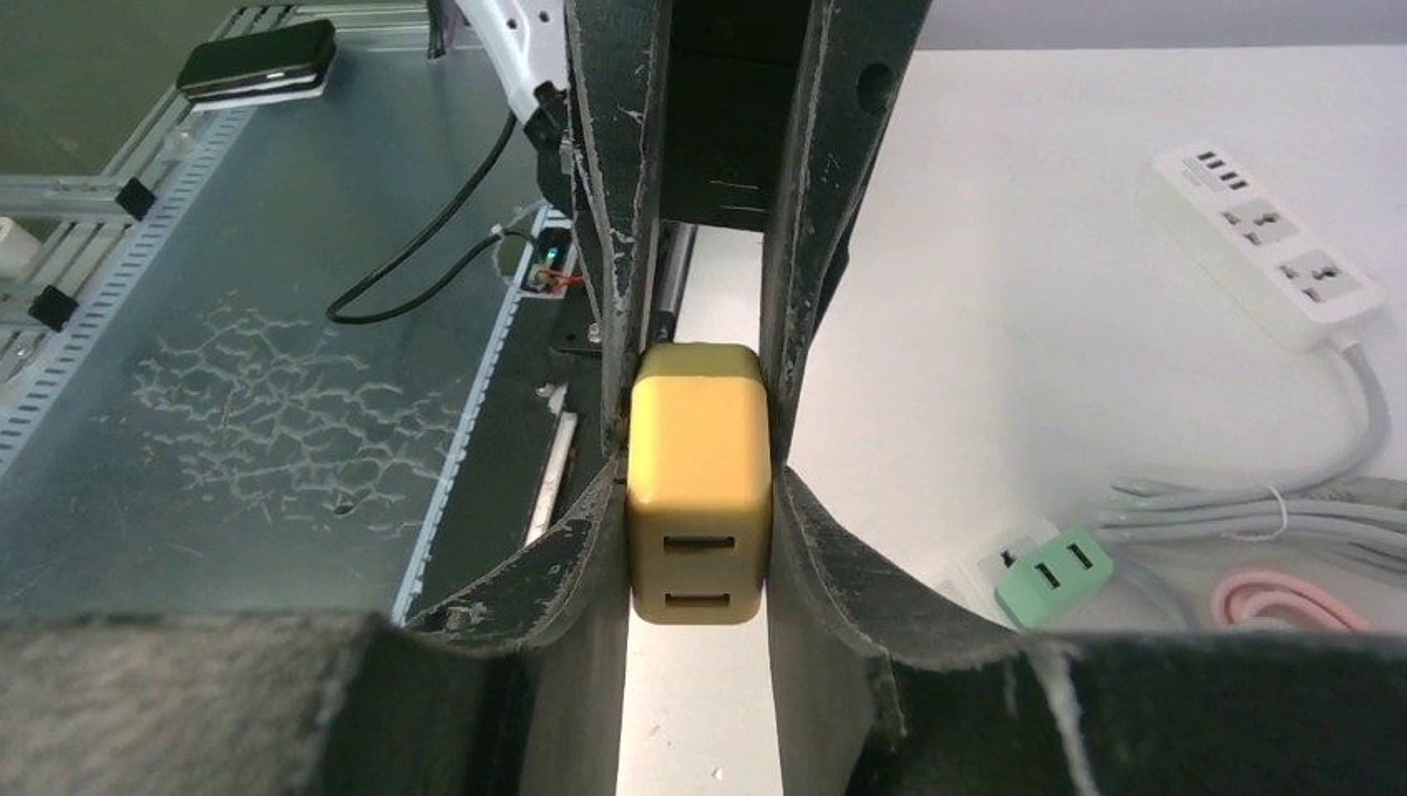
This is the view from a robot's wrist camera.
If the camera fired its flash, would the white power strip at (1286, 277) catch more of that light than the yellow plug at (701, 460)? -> No.
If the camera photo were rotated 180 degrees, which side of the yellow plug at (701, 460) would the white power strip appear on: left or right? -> Left.
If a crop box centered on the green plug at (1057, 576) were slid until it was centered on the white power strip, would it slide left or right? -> Right.
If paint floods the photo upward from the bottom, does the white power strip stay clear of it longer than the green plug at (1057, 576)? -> Yes.
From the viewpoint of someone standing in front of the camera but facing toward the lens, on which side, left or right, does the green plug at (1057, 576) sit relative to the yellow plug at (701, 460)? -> Left.
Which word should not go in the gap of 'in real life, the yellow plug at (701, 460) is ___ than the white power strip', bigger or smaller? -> Bigger.
